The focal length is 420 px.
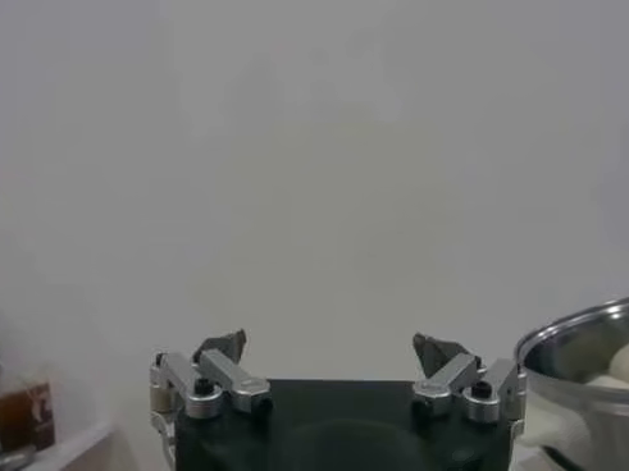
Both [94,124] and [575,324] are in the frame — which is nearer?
[575,324]

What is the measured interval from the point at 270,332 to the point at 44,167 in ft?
1.520

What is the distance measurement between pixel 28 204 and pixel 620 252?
95.5cm

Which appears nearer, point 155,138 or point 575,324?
point 575,324

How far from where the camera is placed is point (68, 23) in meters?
0.689

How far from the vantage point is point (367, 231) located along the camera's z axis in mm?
664

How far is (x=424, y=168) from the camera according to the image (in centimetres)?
66.2

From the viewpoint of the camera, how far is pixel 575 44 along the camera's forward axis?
2.190 feet

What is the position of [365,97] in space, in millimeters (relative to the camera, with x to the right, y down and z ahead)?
(81, -217, 667)

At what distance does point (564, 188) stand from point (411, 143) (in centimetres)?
24.8

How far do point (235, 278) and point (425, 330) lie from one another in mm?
312

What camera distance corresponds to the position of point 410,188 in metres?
0.662

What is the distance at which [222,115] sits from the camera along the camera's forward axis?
67.7 cm

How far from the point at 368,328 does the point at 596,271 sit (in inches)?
14.37

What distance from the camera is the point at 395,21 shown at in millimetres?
669

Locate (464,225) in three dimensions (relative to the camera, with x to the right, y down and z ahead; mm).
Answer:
(234, -15, 658)

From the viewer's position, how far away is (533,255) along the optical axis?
2.143ft

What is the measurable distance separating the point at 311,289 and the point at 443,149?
0.995ft

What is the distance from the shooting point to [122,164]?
685 mm

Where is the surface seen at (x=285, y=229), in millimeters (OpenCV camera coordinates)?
(-47, -9, 670)
